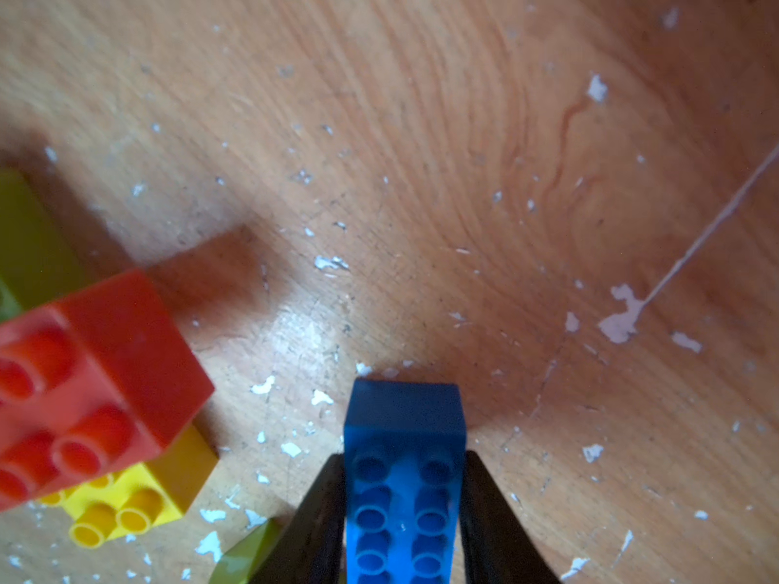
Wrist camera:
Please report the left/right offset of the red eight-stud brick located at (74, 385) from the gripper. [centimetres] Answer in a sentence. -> To be in line with the red eight-stud brick located at (74, 385), the fingertips should slide 5.9 centimetres left.
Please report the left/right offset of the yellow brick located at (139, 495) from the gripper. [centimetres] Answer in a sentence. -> To be in line with the yellow brick located at (139, 495), the fingertips should slide 7.5 centimetres left.
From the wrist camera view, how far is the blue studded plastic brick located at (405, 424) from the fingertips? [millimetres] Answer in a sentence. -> Measured at the fingertips, my distance to the blue studded plastic brick located at (405, 424) is 20 millimetres.
